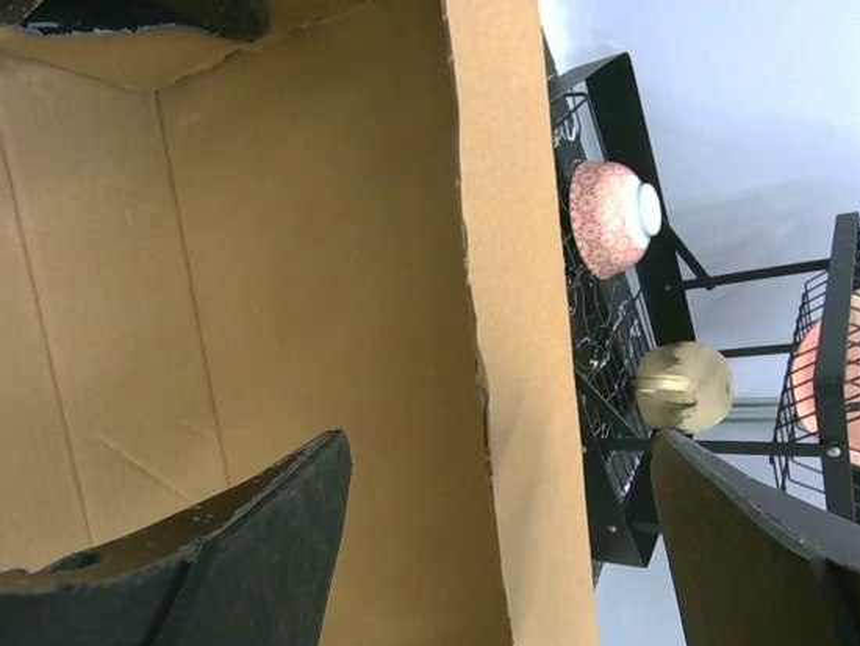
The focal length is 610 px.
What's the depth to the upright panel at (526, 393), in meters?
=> 0.171 m.
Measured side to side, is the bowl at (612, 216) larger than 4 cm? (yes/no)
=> Yes.
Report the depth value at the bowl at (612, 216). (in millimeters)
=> 564 mm.
